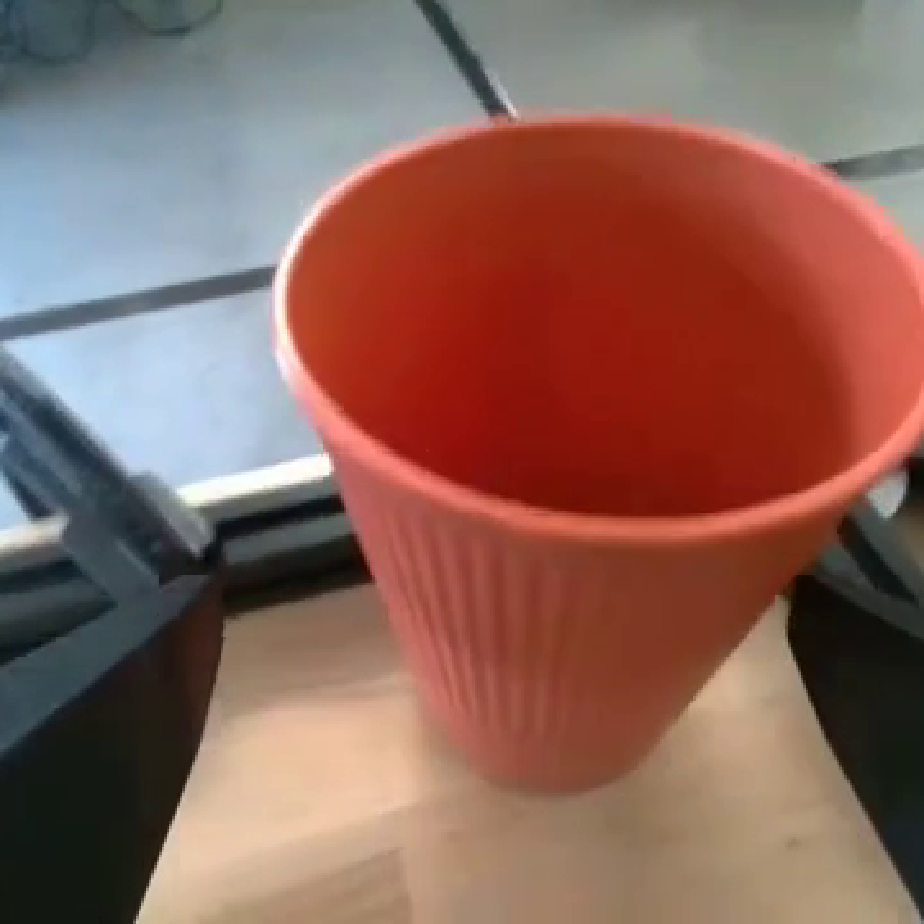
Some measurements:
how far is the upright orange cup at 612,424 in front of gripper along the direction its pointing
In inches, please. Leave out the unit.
2.0
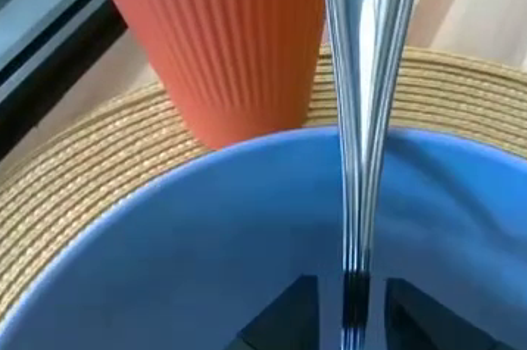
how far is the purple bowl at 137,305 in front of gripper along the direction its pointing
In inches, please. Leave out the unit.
0.3
